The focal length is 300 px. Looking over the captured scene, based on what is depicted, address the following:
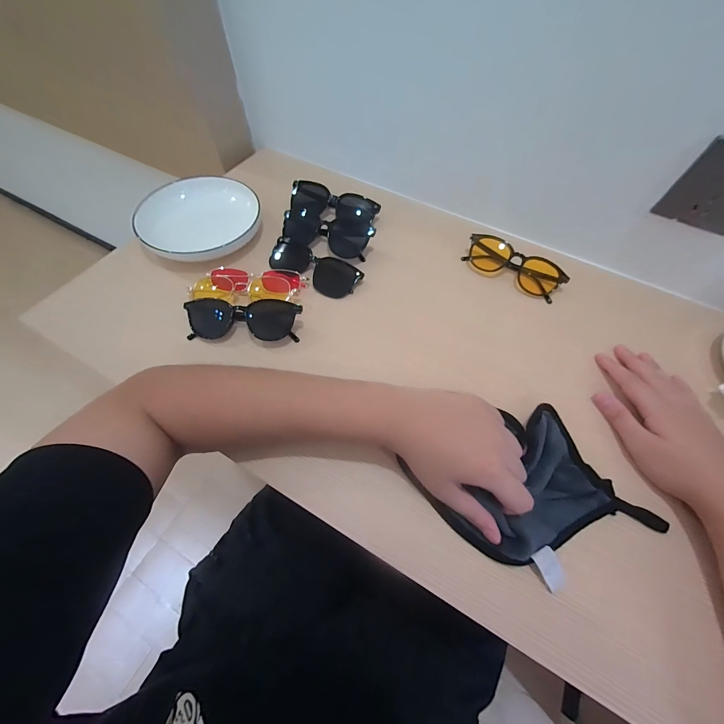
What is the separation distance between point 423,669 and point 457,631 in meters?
0.064

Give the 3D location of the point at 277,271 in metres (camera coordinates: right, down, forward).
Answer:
(-0.116, -0.124, 0.419)

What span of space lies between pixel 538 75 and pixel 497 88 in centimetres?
6.0

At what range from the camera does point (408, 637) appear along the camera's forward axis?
418mm

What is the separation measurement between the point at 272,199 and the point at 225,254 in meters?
0.220

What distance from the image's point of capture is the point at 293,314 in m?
0.367

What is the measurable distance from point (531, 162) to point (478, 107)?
13.4 centimetres

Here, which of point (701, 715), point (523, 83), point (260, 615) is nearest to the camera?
point (701, 715)

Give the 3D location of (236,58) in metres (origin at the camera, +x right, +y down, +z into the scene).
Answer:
(-0.202, -0.491, 0.493)

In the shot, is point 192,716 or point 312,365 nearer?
point 192,716

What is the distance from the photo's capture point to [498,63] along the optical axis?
19.68 inches

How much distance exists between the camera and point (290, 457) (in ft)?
1.038

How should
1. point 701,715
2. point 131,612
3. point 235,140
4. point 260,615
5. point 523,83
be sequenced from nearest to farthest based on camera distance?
point 701,715
point 260,615
point 523,83
point 235,140
point 131,612

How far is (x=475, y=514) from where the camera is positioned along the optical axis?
0.898 ft

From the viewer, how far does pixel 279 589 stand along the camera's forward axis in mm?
416

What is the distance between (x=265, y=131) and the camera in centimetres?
57.2

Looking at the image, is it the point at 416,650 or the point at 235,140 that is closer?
the point at 416,650

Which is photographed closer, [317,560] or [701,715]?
[701,715]

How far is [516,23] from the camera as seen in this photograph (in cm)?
46.9

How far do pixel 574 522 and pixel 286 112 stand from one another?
28.73 inches

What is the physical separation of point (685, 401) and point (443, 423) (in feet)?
0.881

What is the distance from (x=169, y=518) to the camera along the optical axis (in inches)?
39.34

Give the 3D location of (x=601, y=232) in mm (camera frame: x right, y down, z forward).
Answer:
(424, -229, 540)
